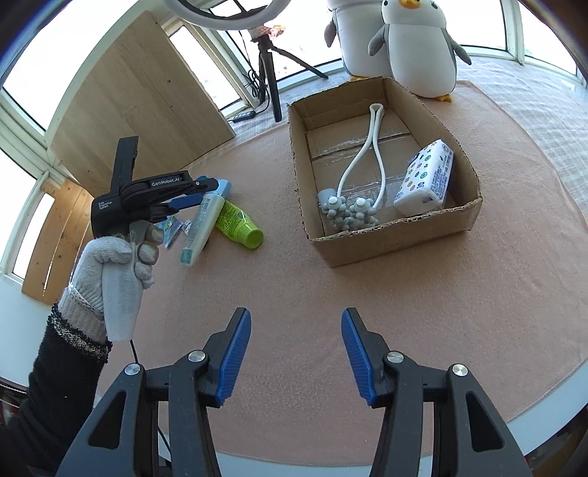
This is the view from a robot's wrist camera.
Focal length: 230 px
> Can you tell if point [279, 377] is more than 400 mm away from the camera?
no
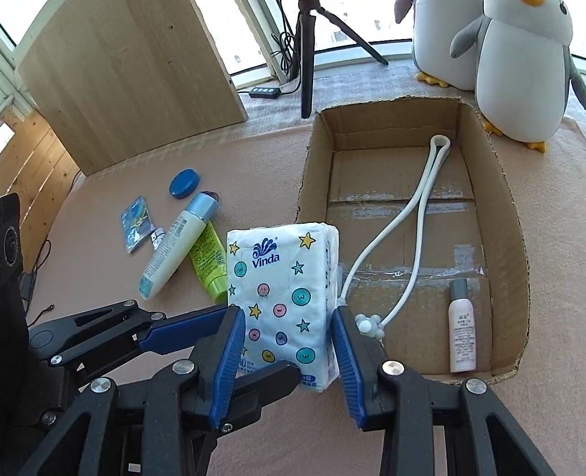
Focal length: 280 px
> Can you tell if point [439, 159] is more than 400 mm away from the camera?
no
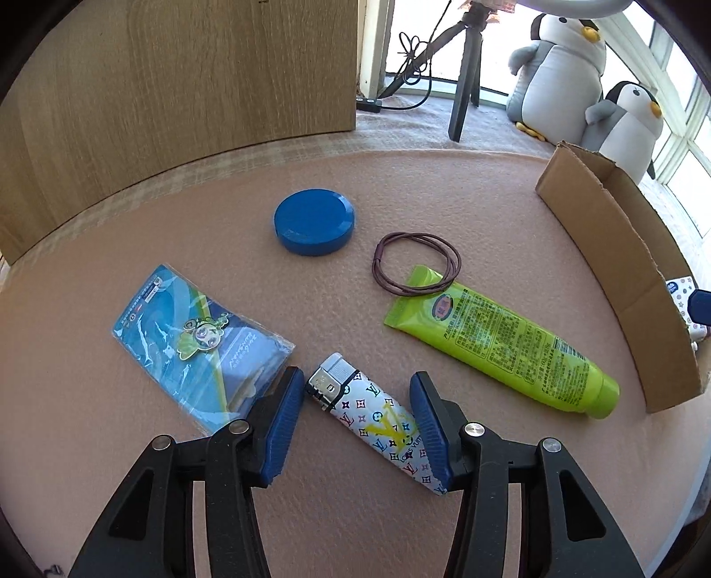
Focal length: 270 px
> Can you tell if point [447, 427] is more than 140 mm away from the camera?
no
